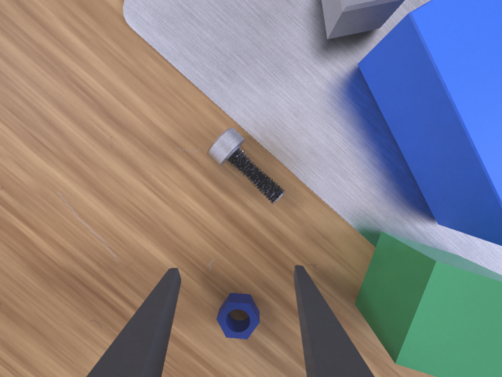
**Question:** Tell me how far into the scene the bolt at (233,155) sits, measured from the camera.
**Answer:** That's 0.103 metres.

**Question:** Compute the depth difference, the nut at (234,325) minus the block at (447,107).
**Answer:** Estimated 0.042 metres.

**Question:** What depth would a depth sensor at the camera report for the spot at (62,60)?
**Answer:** I'd estimate 0.111 metres.

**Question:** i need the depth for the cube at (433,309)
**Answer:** It's roughly 0.080 metres from the lens.

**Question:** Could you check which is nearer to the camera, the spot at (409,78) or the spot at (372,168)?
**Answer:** Should be the spot at (409,78).

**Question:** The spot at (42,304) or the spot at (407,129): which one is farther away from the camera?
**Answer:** That would be the spot at (42,304).

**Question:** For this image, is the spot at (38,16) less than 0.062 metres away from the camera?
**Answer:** No.

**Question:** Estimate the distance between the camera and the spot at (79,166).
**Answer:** The camera is 0.116 metres from the spot at (79,166).

